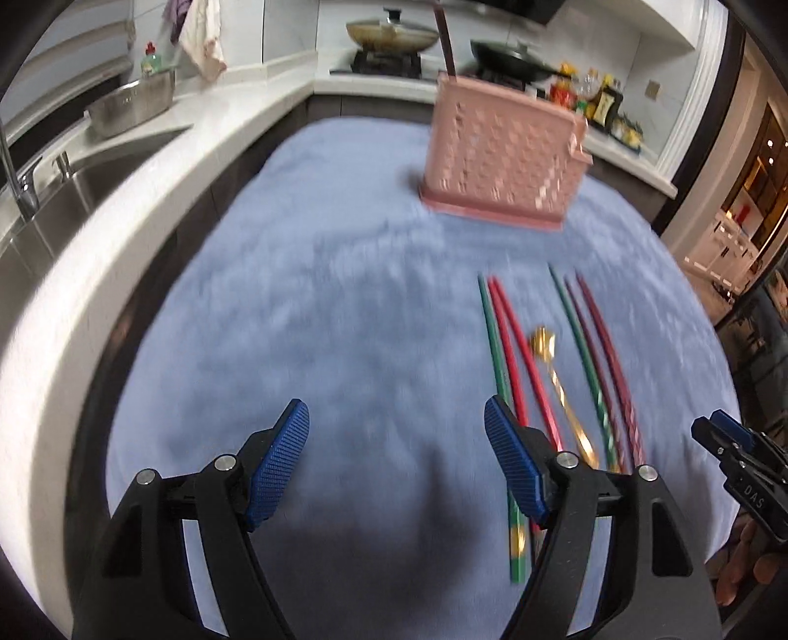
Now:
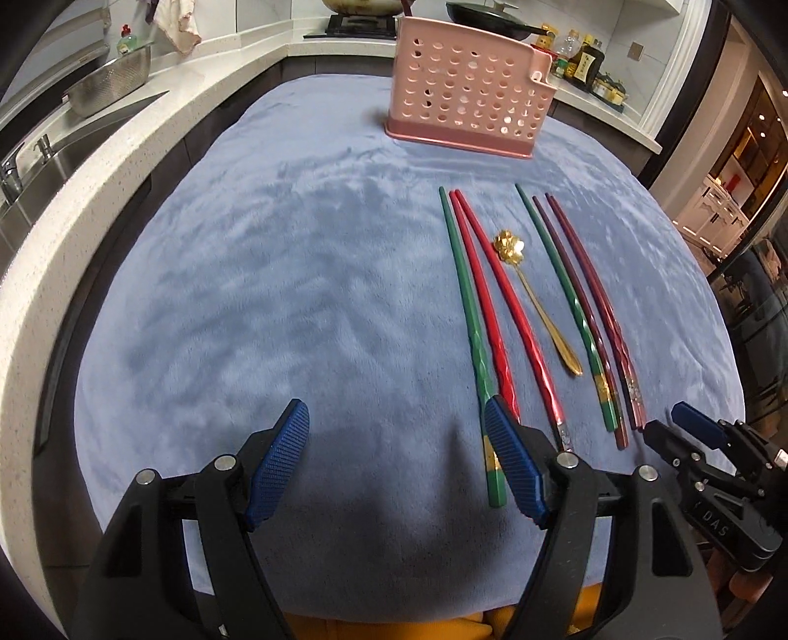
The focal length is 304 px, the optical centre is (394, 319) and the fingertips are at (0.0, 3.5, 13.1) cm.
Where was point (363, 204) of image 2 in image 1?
[405, 296]
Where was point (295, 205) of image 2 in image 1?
[336, 293]
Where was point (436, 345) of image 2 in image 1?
[474, 444]
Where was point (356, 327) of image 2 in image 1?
[403, 433]
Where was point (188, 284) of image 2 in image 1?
[230, 376]
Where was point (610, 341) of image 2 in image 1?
[626, 430]
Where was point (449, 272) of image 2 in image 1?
[488, 374]
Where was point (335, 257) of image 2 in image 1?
[381, 359]
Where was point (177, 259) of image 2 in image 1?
[215, 346]
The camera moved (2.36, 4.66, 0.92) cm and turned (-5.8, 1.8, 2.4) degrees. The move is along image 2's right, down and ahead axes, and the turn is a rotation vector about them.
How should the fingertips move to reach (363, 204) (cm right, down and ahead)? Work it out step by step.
Same point in image 1: (405, 296)
Lens distortion: too large to triangulate
Depth: about 22.0 cm
Right of the camera: about -2.4 cm
Down from the camera: about -8.8 cm
From the fingertips = (right, down, depth) - fingertips = (-2.4, -8.8, 22.0) - (0.0, 3.5, 13.1) = (-2.4, -12.3, 8.9) cm
Between the fingers? no
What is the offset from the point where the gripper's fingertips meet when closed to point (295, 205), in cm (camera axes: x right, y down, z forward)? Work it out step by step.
Same point in image 1: (336, 293)
Lens distortion: too large to triangulate
Depth: about 21.1 cm
Right of the camera: about -7.5 cm
Down from the camera: about -8.7 cm
From the fingertips = (right, down, depth) - fingertips = (-7.5, -8.7, 21.1) - (0.0, 3.5, 13.1) = (-7.5, -12.2, 8.0) cm
Between the fingers? no
